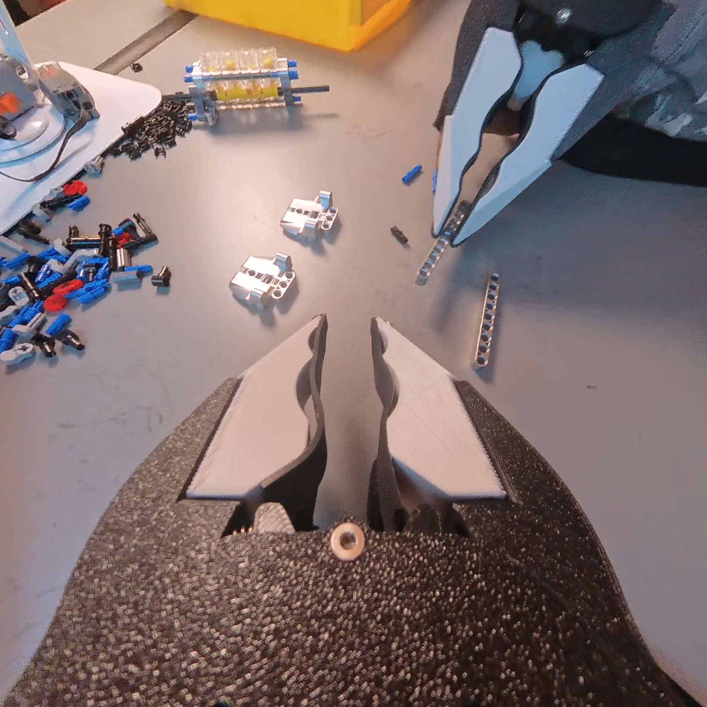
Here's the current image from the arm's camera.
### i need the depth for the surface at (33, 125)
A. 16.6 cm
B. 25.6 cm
B. 25.6 cm

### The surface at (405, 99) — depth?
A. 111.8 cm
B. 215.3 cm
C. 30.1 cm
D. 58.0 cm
C. 30.1 cm

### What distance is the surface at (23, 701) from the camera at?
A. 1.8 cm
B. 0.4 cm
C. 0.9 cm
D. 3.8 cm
D. 3.8 cm

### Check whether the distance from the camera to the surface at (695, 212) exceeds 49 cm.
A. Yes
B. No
B. No

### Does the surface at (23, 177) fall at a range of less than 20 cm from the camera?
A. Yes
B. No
B. No

